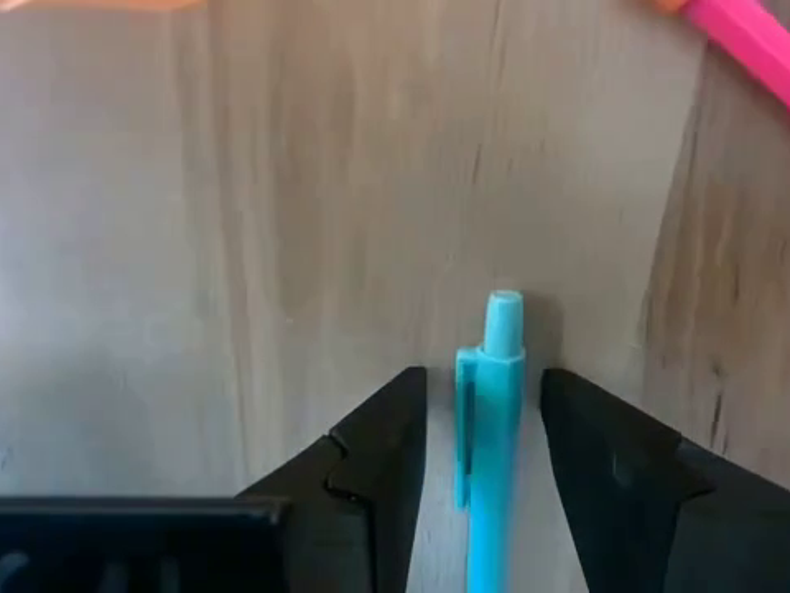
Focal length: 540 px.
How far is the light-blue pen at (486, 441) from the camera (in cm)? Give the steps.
True size ~ 1.2 cm
Opposite edges: (455, 441), (517, 441)
Size in the image = 517 - 455 = 62 px
Depth = focal length * true size / size in the image = 540 * 1.2 / 62 = 10.5 cm
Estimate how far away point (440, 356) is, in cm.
10.3
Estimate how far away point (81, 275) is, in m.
0.101
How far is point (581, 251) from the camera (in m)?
0.095
